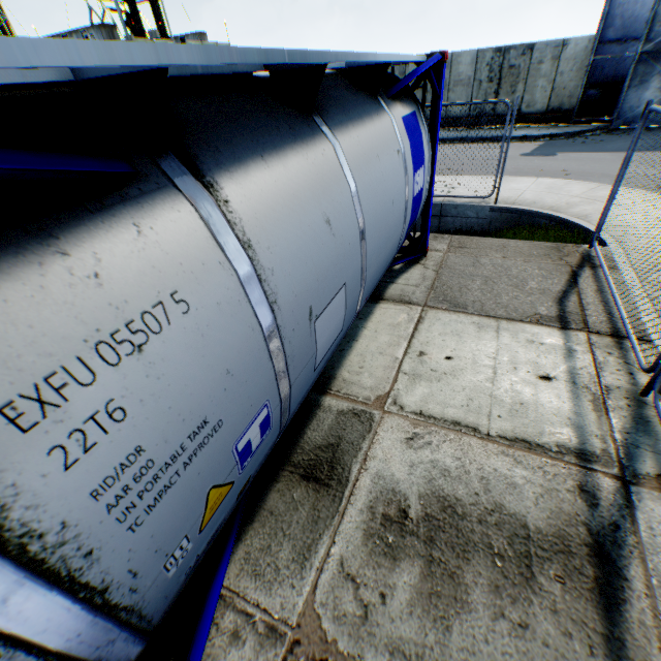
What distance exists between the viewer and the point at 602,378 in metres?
3.61

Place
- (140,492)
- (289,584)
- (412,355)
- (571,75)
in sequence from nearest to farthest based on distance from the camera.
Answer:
(140,492) → (289,584) → (412,355) → (571,75)

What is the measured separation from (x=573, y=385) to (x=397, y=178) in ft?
9.77

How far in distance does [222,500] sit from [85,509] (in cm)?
85

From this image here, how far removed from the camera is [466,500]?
8.91 feet

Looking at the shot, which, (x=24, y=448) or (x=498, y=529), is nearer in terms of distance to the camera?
(x=24, y=448)

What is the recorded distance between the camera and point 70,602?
1.06 meters

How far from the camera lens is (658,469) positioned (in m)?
2.79

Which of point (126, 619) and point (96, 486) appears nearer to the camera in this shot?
point (96, 486)

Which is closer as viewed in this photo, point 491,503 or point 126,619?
point 126,619

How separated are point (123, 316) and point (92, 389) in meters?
0.27

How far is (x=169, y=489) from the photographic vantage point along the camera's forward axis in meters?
1.37

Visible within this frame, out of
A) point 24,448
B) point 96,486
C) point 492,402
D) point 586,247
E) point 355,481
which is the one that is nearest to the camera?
point 24,448

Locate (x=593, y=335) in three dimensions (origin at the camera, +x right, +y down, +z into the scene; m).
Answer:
(3.32, 0.06, 4.17)

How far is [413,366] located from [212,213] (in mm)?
3066

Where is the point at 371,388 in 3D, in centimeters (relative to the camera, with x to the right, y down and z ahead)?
(47, 67, 377)

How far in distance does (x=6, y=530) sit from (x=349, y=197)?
103 inches

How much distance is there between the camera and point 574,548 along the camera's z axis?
7.83 ft

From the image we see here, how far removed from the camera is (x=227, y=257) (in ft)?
5.21

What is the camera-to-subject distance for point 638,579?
2.22 meters

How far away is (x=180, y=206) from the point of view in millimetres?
1429

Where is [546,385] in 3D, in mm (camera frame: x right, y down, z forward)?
(2353, 601, 3594)

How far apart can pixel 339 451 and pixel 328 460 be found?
13 centimetres
